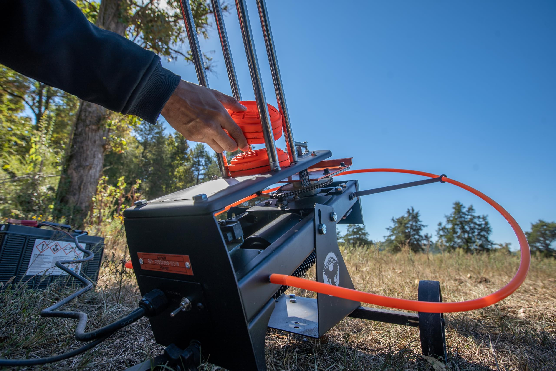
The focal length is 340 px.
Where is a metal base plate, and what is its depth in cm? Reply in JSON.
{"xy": [296, 316], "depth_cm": 80.1}
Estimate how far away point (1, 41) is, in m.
0.54
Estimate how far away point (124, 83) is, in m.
0.57
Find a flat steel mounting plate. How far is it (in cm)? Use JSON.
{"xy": [220, 191], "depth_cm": 52.6}
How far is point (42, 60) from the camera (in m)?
0.54
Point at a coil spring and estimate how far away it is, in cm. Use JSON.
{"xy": [298, 272], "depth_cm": 69.6}
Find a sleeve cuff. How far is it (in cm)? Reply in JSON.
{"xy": [154, 94], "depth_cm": 59.7}
